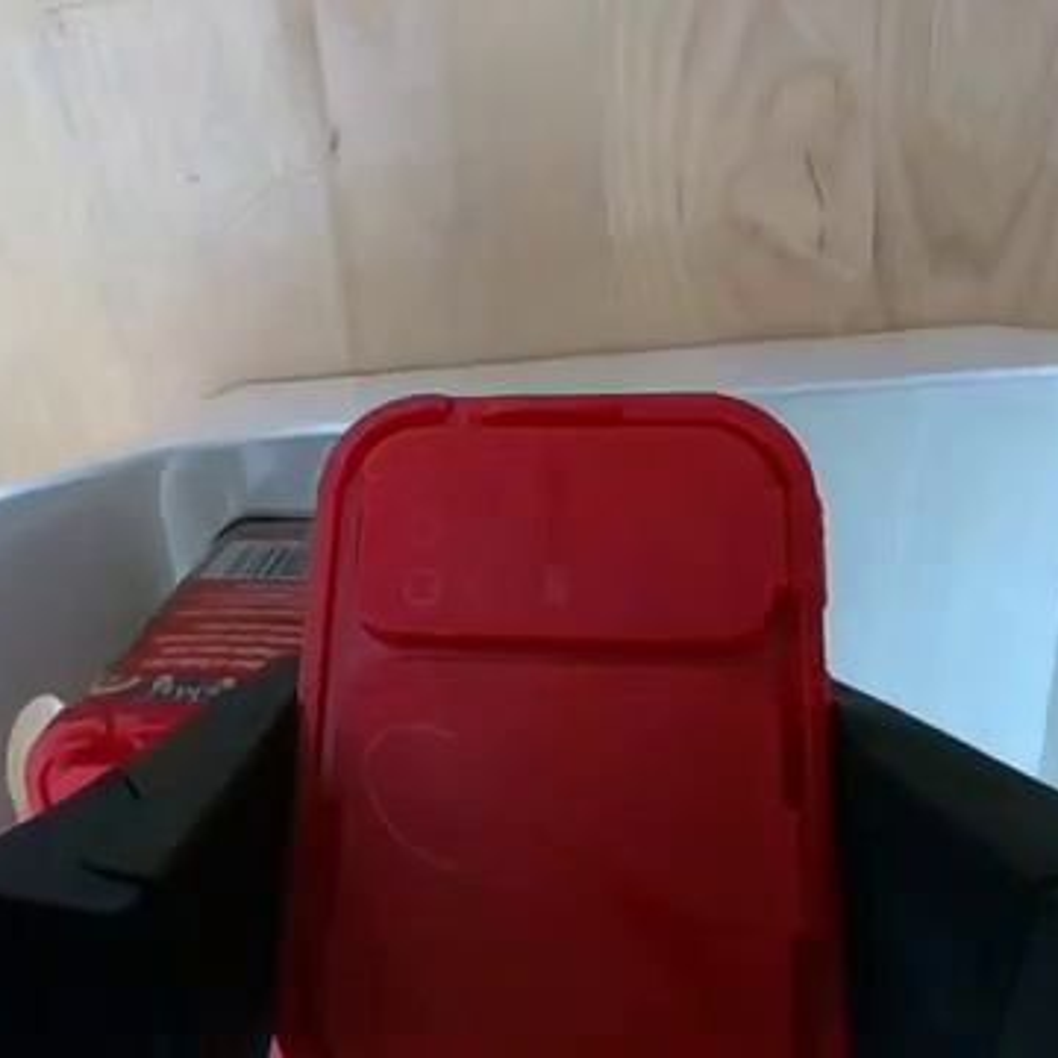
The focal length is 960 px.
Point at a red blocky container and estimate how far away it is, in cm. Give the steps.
Position in the image: (568, 900)
Opposite edges: (301, 725), (827, 725)
Span in the image = 827 - 301 = 526 px
Actual span ≈ 4.7 cm
Distance = focal length · actual span / span in the image = 960 · 4.7 / 526 = 8.6 cm
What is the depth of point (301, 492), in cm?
18.3
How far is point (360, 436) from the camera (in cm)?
9.0
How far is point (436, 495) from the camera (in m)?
0.087
